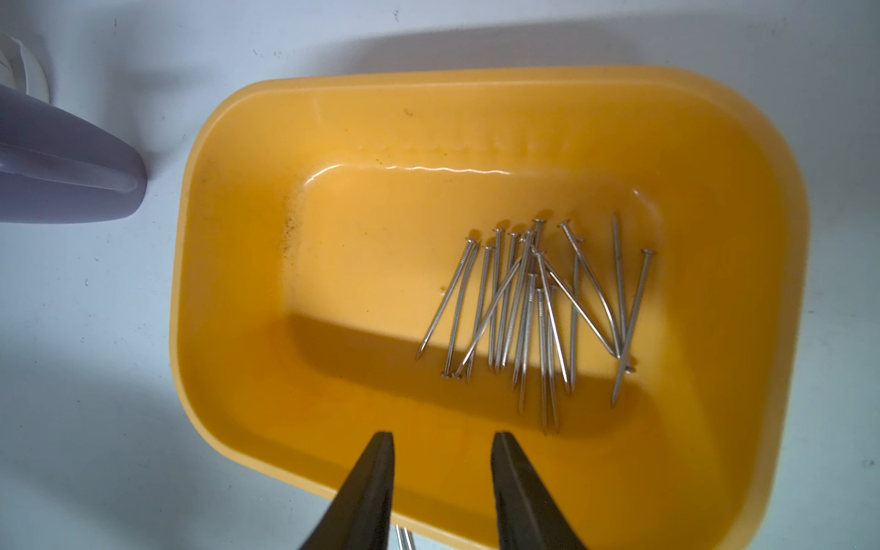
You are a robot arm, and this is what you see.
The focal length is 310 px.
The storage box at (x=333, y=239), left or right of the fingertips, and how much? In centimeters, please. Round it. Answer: 7 centimeters to the left.
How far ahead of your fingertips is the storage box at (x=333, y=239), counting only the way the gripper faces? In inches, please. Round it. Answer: 5 inches.
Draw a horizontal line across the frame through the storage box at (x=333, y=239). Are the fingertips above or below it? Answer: Below.
